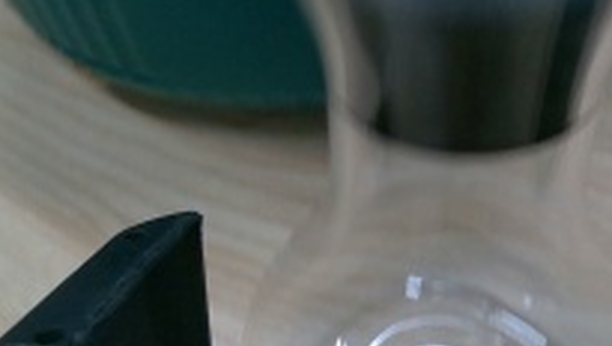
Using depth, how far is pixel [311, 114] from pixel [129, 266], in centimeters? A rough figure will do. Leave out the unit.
17

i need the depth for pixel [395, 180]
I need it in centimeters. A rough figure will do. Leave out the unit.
22

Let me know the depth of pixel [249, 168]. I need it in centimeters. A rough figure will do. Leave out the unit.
23

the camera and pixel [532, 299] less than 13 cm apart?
No.

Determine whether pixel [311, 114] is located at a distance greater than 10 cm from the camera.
Yes.

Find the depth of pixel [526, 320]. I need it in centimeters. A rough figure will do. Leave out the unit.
18

